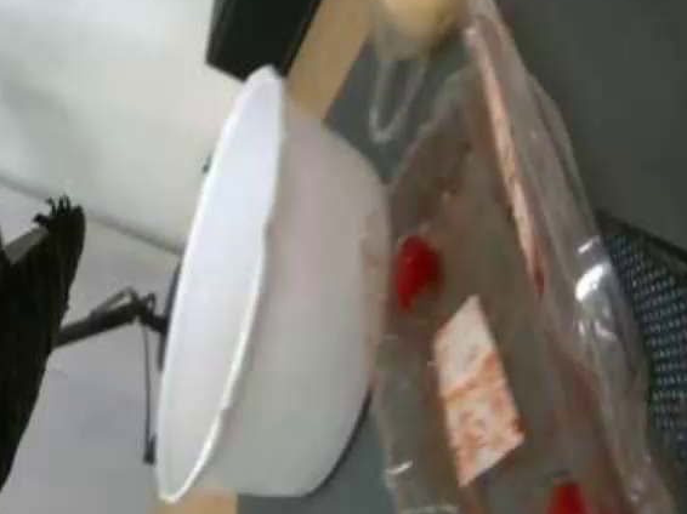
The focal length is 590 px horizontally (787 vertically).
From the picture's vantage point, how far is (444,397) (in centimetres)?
26.3

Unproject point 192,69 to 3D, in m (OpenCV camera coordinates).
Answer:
(-0.224, -0.209, 0.854)

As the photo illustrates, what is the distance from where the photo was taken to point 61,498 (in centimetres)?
104.8

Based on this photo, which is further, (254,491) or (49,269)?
(254,491)

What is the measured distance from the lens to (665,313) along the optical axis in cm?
9.6

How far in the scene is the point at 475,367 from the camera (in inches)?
10.16

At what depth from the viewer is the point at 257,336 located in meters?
0.298

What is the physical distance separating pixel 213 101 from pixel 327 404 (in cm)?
63.6

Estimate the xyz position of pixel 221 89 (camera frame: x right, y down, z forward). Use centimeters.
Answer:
(-18.5, -19.1, 87.7)

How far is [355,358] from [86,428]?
95.1cm

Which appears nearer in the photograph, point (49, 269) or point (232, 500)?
point (49, 269)

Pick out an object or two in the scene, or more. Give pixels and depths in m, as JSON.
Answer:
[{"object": "tray", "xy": [538, 371], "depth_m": 0.233}]

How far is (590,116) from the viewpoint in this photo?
0.831 feet

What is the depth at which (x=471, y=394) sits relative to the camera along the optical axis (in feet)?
0.836

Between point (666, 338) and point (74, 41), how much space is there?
2.902ft

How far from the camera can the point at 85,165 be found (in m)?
0.979

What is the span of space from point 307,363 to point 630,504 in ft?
0.556

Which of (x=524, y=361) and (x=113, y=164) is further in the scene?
(x=113, y=164)
